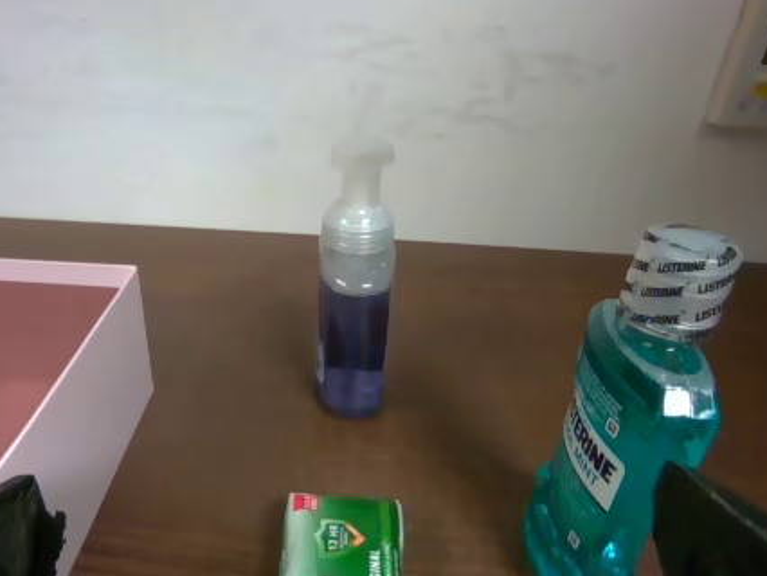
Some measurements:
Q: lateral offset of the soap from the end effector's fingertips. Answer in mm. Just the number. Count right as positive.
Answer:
7
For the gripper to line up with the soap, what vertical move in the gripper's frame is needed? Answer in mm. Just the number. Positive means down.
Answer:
134
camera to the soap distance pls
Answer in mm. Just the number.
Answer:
247
